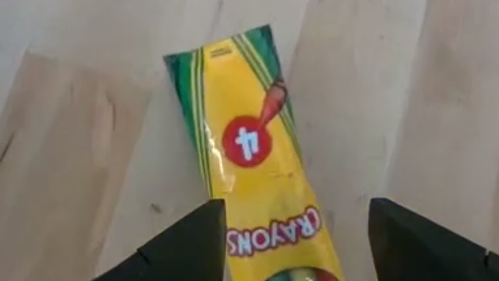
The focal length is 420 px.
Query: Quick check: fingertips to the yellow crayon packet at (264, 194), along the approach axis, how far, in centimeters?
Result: 1.4 centimeters
